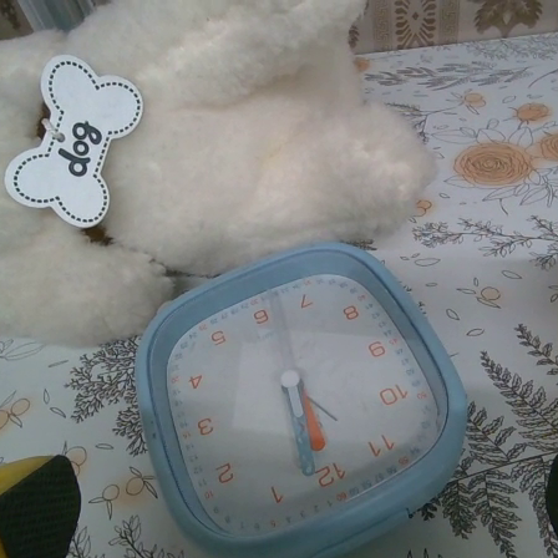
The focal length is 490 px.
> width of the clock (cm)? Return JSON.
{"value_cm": 8.9}
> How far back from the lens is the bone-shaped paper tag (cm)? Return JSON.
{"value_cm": 16.5}
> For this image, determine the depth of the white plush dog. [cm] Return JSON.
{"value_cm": 17.9}
